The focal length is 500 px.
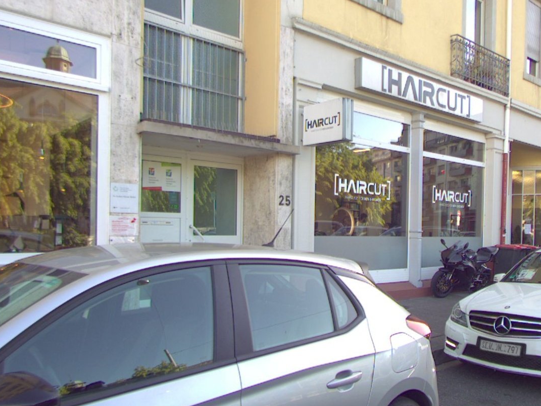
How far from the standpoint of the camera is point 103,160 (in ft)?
20.4

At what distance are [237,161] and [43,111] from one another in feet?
11.5

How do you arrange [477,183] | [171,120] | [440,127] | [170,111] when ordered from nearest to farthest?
[171,120], [170,111], [440,127], [477,183]

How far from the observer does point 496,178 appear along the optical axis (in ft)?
38.7

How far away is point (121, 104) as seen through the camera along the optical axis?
248 inches

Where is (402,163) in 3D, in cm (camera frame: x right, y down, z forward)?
(267, -78, 1007)

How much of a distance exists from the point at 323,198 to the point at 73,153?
9.02 meters

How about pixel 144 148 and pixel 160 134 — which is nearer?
pixel 160 134

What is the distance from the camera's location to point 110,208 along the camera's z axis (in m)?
6.21

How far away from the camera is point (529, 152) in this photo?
49.1 ft

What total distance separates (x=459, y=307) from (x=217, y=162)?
433cm

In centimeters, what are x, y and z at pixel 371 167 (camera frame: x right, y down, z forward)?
(325, -112, 1612)

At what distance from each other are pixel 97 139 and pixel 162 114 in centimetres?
150

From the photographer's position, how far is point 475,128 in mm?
11578

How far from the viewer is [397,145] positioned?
9.82 metres

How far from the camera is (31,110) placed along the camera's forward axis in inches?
381

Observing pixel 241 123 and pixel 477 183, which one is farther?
pixel 477 183

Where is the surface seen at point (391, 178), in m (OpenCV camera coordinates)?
(2.36, -0.47, 9.67)

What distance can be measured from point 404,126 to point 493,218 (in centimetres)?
352

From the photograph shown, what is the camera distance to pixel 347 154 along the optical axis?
1602cm

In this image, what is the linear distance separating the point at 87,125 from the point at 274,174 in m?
2.70

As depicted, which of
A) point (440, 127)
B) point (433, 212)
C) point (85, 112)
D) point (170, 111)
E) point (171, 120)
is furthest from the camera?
point (433, 212)
